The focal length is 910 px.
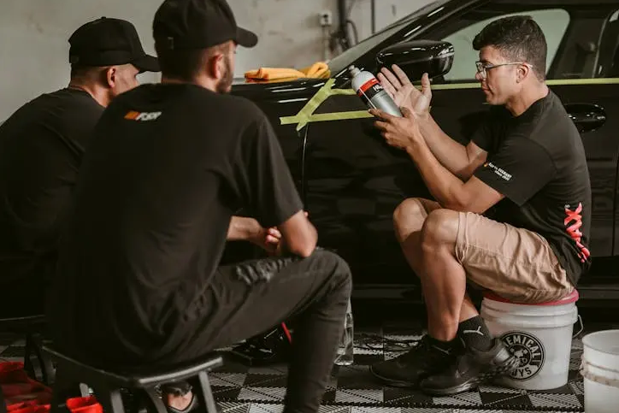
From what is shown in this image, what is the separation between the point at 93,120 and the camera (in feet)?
8.18

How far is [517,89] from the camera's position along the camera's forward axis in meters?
3.02

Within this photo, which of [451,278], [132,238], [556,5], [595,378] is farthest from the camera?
[556,5]

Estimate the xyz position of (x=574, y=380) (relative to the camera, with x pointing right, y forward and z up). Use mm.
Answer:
(903, 3083, -593)

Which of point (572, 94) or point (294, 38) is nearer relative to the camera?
point (572, 94)

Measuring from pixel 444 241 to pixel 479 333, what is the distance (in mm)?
327

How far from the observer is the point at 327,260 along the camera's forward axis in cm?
218

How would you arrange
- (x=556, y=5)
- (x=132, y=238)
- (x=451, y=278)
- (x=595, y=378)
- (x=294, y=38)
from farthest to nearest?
(x=294, y=38) > (x=556, y=5) > (x=451, y=278) > (x=595, y=378) > (x=132, y=238)

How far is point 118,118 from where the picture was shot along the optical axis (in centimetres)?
200

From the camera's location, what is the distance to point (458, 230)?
289 centimetres

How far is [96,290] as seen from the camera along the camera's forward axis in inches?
76.3

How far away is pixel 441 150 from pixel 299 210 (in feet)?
4.29

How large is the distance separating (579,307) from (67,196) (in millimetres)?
2113

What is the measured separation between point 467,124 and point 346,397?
3.55ft

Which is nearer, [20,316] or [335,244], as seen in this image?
[20,316]

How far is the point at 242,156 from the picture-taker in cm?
192

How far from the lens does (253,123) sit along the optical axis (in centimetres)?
192

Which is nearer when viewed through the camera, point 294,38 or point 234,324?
point 234,324

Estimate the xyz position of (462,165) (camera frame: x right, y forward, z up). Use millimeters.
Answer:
(538, 3196, 144)

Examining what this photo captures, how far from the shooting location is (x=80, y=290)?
1.96 metres

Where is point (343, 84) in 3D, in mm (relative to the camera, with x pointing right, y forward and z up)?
(123, 3334, 446)

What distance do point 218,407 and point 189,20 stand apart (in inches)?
52.0

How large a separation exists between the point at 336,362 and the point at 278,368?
21 centimetres
